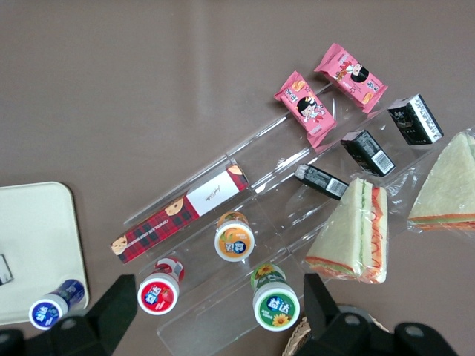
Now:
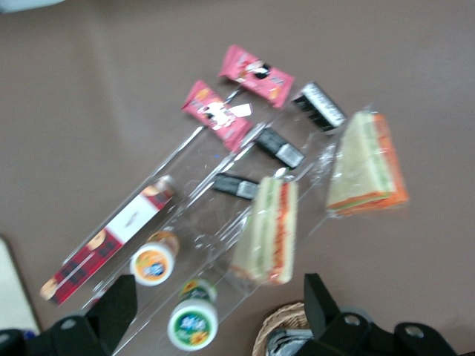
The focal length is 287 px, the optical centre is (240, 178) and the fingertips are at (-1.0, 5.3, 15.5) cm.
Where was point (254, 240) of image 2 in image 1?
[355, 237]
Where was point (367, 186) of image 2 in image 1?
[473, 206]
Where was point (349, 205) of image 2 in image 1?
[439, 221]
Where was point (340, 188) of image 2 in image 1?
[434, 203]
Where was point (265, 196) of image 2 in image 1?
[360, 196]
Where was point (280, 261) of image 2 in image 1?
[378, 261]
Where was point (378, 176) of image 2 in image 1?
out of view
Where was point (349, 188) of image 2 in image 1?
[448, 204]
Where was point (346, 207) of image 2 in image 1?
[434, 222]
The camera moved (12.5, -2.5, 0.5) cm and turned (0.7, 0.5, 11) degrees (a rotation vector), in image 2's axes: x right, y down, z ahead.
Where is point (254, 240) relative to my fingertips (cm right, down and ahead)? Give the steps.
Same point in image 1: (355, 237)
Lens distortion: small
With the camera's turn undone = (355, 237) rotated by (-0.7, -0.5, -11) degrees = (362, 218)
Parallax in x = 362 − 254 = 108 px
Pixels from centre = 362 − 240 = 122 px
Depth = (focal length × move right − pixels from centre × move ahead) ÷ parallax = (287 × 12.5 − 122 × 0.5) ÷ 108 = (3587.5 − 61) ÷ 108 = 3526.5 ÷ 108 = 32.7 cm
Right of the camera = (x − centre x) × depth ÷ focal length = (254 − 240) × 32.7 ÷ 287 = 1.6 cm
Down from the camera = (y − centre y) × depth ÷ focal length = (240 − 178) × 32.7 ÷ 287 = 7.1 cm
Offset = (right, down, depth) − fingertips = (1.6, 7.1, 32.7) − (-1.0, 5.3, 15.5) = (2.6, 1.8, 17.2) cm
Between the fingers? no
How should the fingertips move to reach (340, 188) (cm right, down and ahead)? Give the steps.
Same point in image 1: (434, 203)
Lens distortion: small
With the camera's turn undone = (434, 203) rotated by (-0.7, -0.5, -11) degrees = (432, 169)
Parallax in x = 432 − 340 = 92 px
Pixels from centre = 432 − 240 = 192 px
Depth = (focal length × move right − pixels from centre × move ahead) ÷ parallax = (287 × 12.5 − 192 × 0.5) ÷ 92 = (3587.5 − 96) ÷ 92 = 3491.5 ÷ 92 = 38.0 cm
Right of the camera = (x − centre x) × depth ÷ focal length = (340 − 240) × 38.0 ÷ 287 = 13.2 cm
Down from the camera = (y − centre y) × depth ÷ focal length = (188 − 178) × 38.0 ÷ 287 = 1.3 cm
Offset = (right, down, depth) − fingertips = (13.2, 1.3, 38.0) − (-1.0, 5.3, 15.5) = (14.2, -4.0, 22.5) cm
Between the fingers? no
